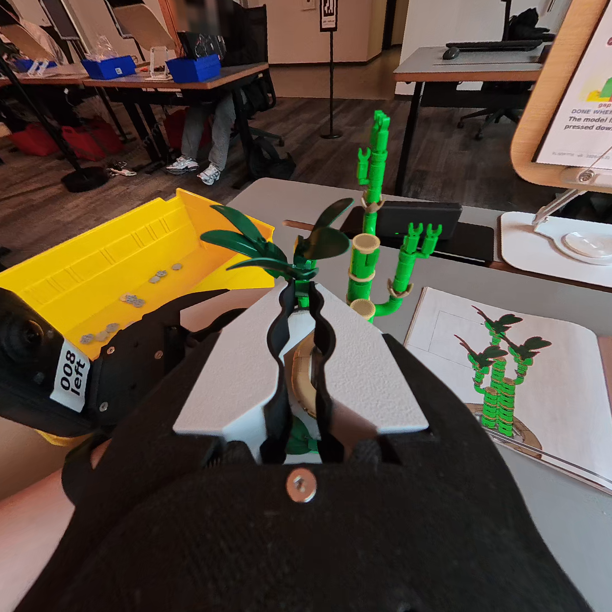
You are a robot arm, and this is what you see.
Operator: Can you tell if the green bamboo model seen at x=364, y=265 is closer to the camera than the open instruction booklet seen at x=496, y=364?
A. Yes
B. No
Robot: A. Yes
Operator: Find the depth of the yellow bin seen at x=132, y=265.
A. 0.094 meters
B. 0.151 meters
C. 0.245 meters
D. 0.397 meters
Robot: D. 0.397 meters
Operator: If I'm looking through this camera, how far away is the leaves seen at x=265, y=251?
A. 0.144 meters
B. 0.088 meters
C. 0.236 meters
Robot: A. 0.144 meters
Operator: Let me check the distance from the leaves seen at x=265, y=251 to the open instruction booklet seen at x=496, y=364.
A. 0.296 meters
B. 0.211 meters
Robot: A. 0.296 meters
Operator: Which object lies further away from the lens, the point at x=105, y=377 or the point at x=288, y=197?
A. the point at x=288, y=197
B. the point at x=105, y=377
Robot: A. the point at x=288, y=197
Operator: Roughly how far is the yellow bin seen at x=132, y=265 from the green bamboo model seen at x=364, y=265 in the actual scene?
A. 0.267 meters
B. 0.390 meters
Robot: B. 0.390 meters
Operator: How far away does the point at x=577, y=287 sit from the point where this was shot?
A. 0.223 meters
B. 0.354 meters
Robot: B. 0.354 meters
